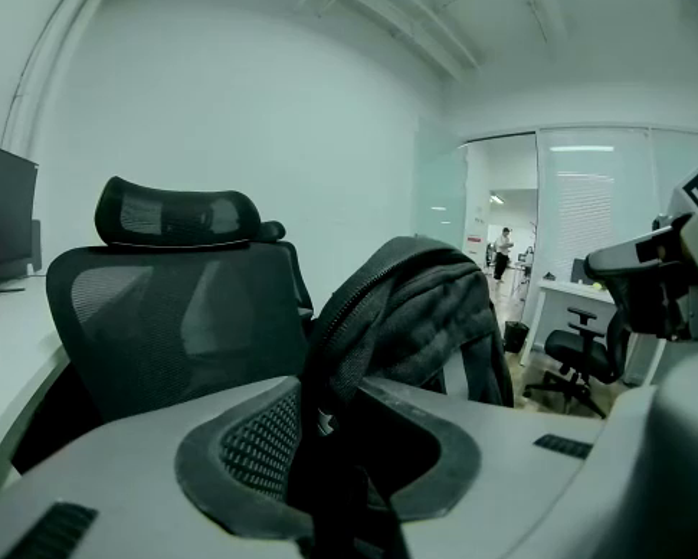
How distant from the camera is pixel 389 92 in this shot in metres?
1.897

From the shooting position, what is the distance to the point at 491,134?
7.329ft

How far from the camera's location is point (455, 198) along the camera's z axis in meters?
2.584

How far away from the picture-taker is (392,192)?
7.089ft

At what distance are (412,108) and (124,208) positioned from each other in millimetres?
2887

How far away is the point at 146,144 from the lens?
792mm

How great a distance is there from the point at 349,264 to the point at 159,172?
1.619 metres

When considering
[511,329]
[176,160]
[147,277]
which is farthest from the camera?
[511,329]

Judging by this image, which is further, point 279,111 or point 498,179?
point 498,179

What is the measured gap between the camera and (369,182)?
6.411 feet

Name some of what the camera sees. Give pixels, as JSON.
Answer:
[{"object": "bag", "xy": [418, 309]}]

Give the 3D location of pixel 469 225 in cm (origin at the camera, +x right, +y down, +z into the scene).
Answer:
(183.4, -79.8, 307.1)

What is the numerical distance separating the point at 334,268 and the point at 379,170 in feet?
3.495

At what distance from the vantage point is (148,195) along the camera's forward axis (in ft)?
1.075

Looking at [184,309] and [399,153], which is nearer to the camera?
[184,309]

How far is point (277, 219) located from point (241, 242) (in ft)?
3.518

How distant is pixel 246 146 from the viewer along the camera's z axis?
1221 mm

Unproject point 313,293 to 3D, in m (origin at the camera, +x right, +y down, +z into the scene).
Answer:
(-0.303, 0.117, 1.817)
